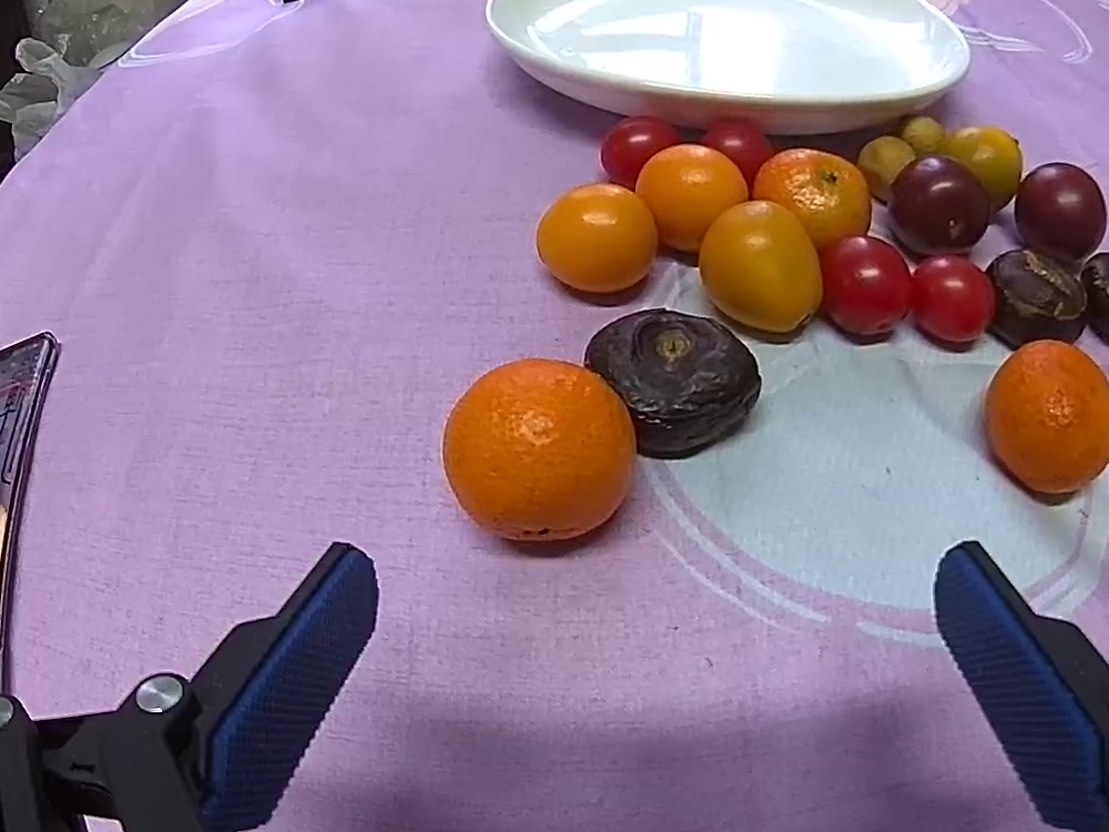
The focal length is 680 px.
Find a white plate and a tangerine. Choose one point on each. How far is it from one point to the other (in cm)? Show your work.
White plate: pixel (692, 33), depth ≈ 35.0 cm
Tangerine: pixel (538, 444), depth ≈ 14.2 cm
Gap across the image ≈ 20.5 cm
Depth gap = 35.0 - 14.2 = 20.8 cm
Total distance = sqrt(gap across the image^2 + depth gap^2) = sqrt(20.5^2 + 20.8^2) = 29.2 cm
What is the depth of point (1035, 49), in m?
0.381
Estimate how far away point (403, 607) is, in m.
0.152
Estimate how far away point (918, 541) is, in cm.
16.6
